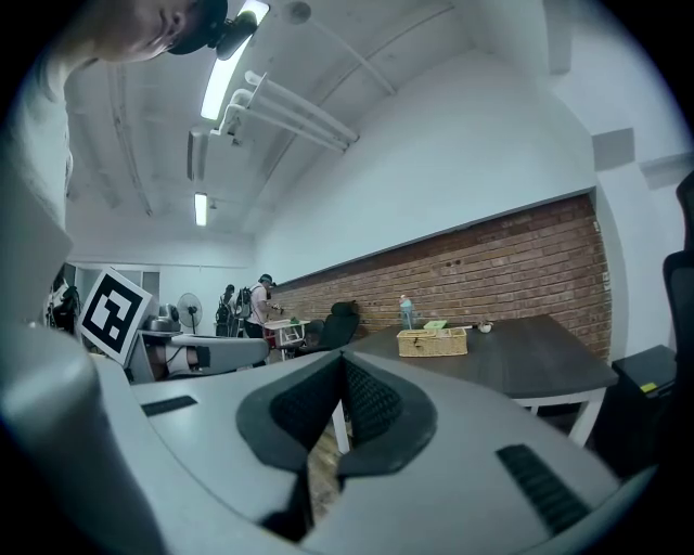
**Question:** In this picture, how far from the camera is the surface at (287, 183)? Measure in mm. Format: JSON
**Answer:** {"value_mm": 2670}

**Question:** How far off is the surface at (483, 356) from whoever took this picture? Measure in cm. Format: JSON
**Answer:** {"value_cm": 51.3}

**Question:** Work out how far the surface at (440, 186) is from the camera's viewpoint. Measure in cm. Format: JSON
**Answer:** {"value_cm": 101.0}

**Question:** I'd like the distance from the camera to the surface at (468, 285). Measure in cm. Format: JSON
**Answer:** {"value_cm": 100.5}

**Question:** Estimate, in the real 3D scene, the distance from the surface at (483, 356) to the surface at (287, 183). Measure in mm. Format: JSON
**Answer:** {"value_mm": 3356}

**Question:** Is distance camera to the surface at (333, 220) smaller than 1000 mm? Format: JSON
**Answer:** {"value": false}

